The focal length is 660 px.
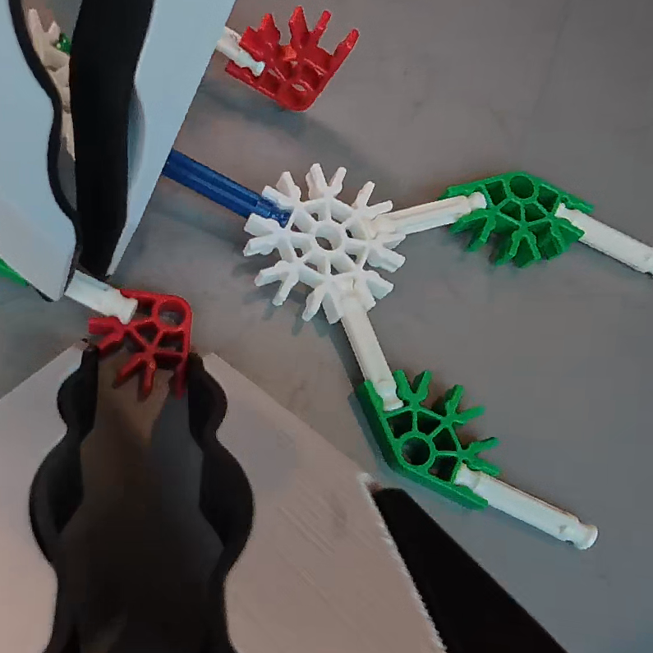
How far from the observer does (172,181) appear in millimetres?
164

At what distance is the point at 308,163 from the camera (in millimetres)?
186

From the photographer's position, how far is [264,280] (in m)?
0.16

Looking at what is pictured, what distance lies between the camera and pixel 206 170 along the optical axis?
0.16 meters

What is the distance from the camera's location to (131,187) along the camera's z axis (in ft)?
0.40

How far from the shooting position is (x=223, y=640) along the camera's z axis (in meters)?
0.07
